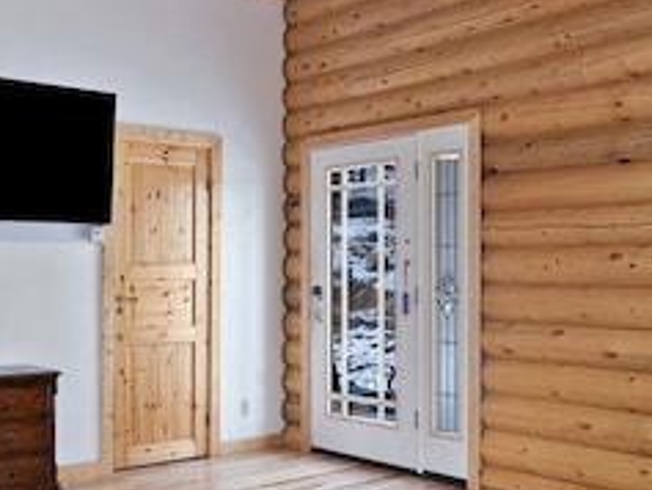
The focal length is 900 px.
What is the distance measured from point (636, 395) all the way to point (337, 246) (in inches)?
83.4

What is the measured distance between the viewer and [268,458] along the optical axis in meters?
6.02

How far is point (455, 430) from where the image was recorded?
18.0 feet

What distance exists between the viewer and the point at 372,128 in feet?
19.4

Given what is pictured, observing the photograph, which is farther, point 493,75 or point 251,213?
point 251,213

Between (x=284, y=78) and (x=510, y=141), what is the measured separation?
6.24ft

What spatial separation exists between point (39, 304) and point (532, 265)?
108 inches

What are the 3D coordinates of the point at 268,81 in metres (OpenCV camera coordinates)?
(-0.43, -1.15, 6.42)

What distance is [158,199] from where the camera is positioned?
18.9 ft

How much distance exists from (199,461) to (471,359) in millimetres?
1852

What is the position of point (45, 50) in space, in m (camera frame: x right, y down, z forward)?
(-1.64, -1.14, 5.09)

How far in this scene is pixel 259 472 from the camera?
221 inches

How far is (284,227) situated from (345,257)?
62 centimetres

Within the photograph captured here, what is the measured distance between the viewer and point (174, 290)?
5.85 meters

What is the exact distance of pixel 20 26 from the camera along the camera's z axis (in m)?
4.97

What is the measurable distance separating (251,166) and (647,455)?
9.89 feet

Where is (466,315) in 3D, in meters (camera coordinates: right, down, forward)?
(0.76, 0.40, 5.41)

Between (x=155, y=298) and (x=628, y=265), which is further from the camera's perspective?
(x=155, y=298)

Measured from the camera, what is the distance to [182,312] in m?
5.89

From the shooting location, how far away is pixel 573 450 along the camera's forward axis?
16.3 ft

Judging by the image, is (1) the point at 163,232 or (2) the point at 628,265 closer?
(2) the point at 628,265
